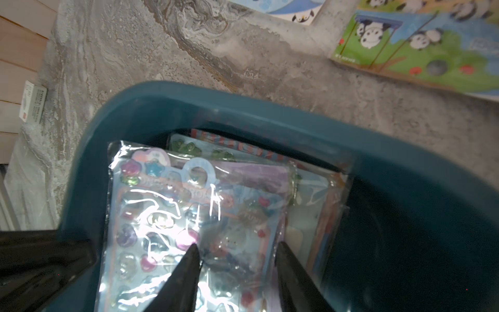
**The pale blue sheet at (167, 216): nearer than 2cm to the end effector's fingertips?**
No

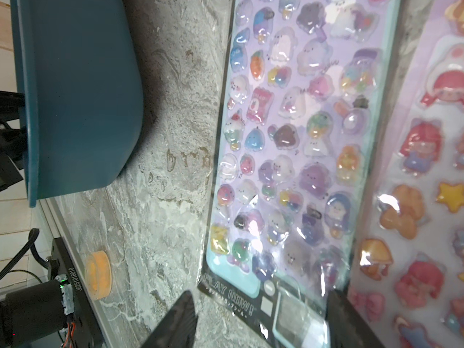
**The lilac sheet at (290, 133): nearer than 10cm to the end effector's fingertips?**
Yes

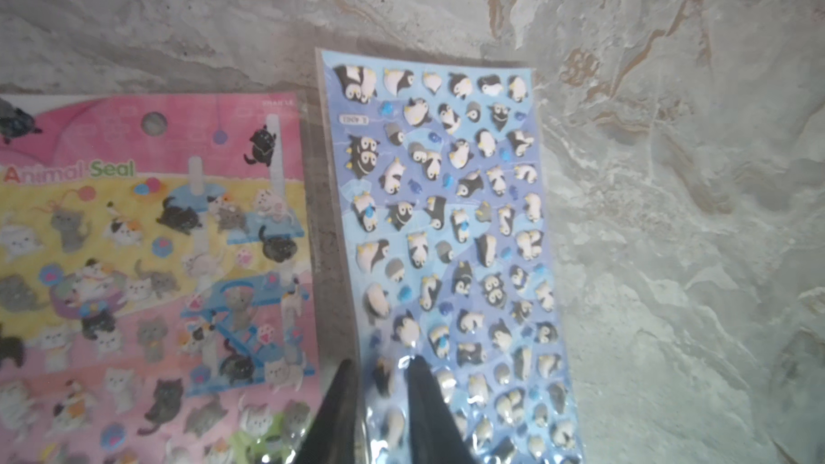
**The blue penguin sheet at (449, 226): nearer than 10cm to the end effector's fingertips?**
Yes

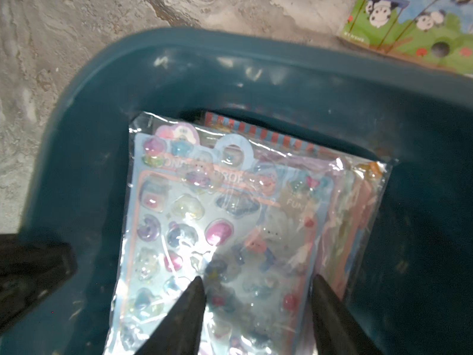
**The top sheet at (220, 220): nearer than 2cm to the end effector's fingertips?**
No

